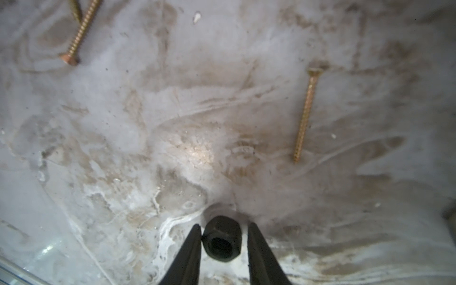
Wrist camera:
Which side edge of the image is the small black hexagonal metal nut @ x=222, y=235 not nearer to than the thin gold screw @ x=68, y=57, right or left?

Left

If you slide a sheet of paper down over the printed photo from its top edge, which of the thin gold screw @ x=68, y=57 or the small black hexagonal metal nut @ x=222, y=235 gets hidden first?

The thin gold screw

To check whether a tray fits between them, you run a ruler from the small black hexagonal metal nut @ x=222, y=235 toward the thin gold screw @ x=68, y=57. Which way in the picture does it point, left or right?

Left

